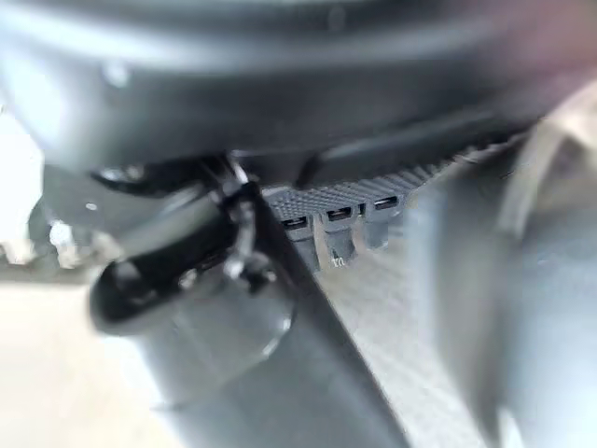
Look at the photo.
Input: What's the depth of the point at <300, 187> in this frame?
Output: ~7.2 cm.
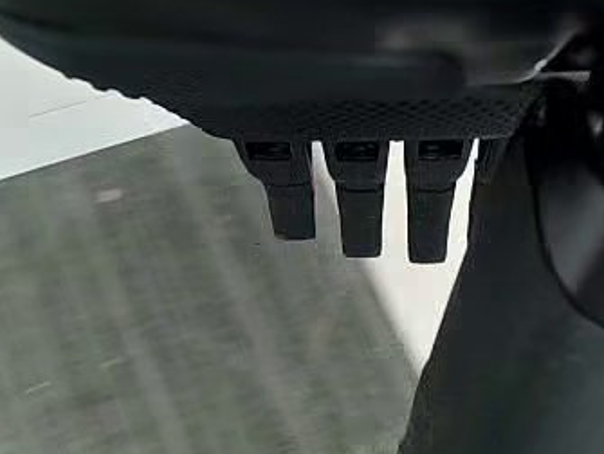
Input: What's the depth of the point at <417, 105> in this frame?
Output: ~7.6 cm.
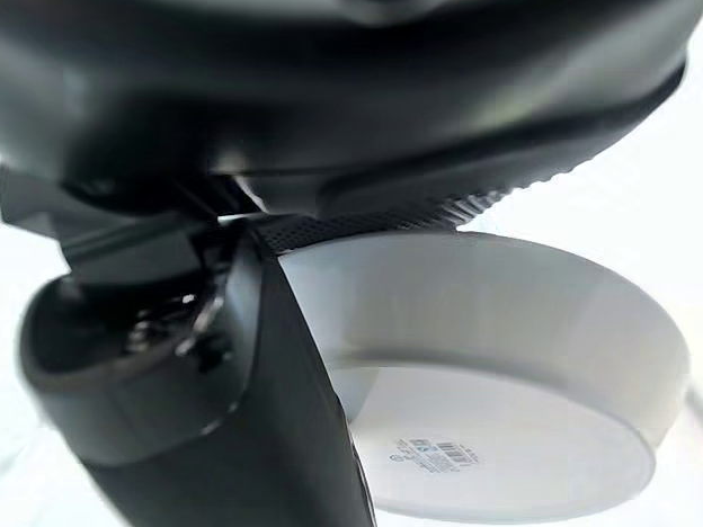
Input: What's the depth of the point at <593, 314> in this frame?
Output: ~10.3 cm.
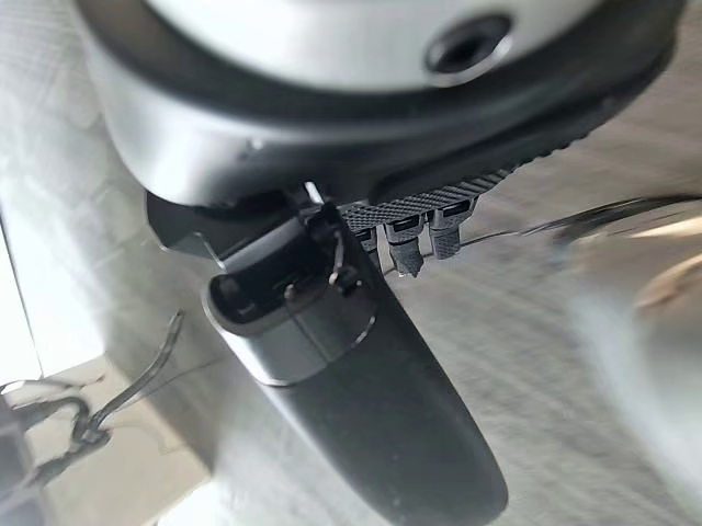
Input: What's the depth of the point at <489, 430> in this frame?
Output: ~67.3 cm.
